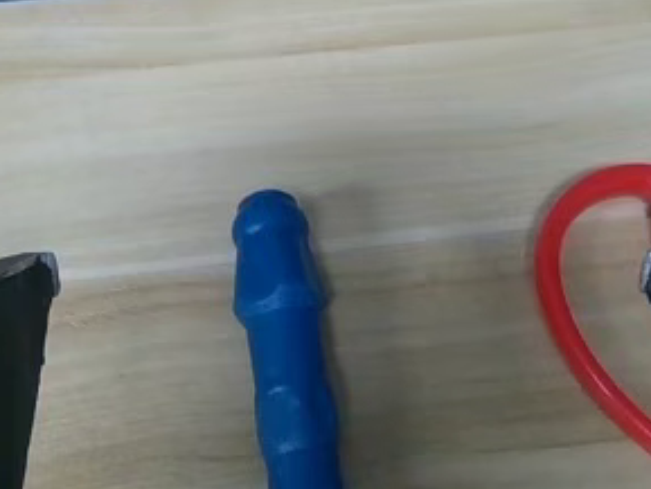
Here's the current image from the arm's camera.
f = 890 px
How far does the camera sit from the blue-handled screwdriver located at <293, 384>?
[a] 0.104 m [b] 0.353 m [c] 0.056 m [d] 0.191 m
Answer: d
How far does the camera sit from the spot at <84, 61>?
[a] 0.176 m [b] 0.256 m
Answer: b
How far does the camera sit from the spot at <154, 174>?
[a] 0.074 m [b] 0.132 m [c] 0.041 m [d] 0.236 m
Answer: d
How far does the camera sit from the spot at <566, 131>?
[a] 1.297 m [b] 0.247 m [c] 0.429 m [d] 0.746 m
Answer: b
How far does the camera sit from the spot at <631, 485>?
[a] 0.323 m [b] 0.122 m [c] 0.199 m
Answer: c
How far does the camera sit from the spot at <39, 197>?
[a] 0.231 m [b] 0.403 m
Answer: a
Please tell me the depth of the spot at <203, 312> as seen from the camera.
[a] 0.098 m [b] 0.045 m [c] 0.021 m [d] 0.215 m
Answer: d
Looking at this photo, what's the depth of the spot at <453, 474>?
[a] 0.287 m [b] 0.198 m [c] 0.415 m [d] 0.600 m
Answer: b
